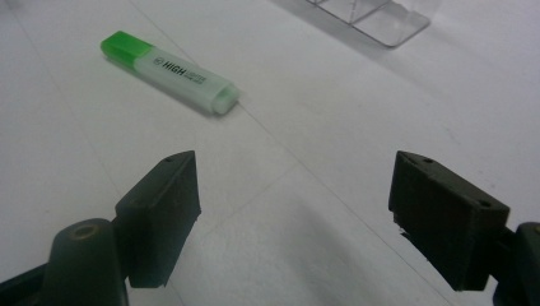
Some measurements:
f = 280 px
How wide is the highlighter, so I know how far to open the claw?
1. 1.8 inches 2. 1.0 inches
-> 2.
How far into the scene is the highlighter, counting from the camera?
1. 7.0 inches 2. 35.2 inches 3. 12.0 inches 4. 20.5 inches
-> 1.
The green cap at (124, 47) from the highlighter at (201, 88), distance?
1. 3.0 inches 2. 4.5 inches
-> 1.
